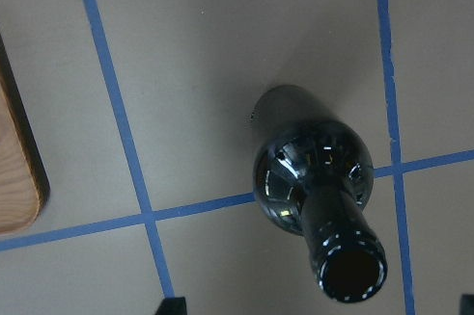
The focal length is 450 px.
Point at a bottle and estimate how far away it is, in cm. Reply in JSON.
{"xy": [314, 167], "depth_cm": 24.4}
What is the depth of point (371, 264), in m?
0.181
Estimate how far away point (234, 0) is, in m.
0.374
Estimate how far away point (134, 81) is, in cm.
38.5
